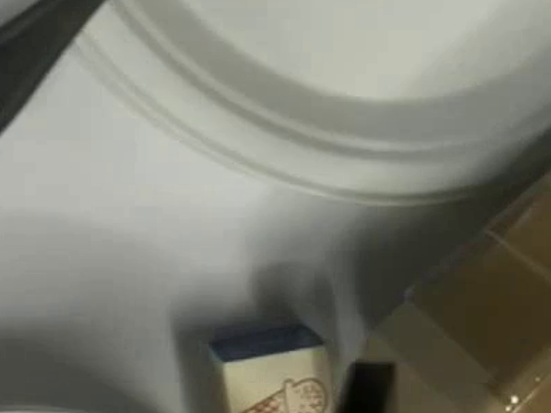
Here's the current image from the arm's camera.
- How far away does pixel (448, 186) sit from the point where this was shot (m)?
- roughly 0.301 m
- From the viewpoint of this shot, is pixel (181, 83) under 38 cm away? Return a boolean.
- true
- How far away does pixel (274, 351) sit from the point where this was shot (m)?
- roughly 0.281 m
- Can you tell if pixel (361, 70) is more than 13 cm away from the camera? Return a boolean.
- true
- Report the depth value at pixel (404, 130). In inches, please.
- roughly 12.0 in
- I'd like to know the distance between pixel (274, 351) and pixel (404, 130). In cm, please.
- roughly 7.8 cm
